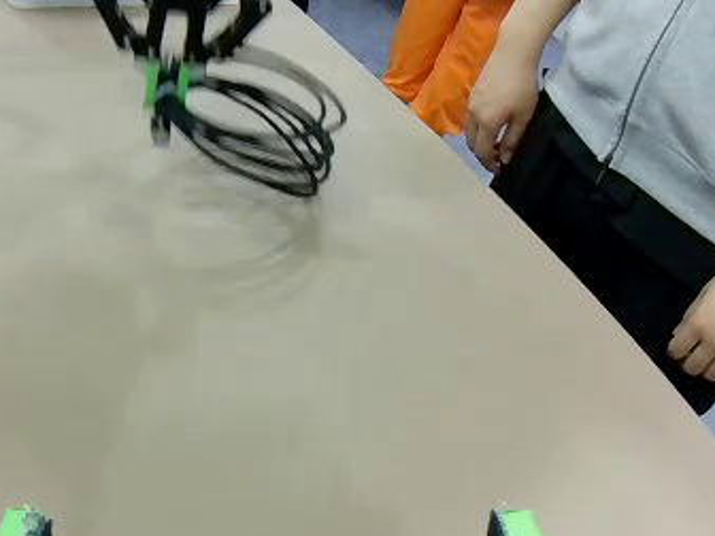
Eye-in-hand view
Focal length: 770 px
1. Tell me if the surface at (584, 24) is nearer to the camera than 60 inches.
Yes.
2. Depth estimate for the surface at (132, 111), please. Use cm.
65 centimetres.
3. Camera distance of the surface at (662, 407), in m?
0.52 metres.
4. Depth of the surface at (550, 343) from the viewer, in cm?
54 centimetres.
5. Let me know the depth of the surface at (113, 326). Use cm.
45 centimetres.
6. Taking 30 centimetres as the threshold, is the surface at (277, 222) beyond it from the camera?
Yes.
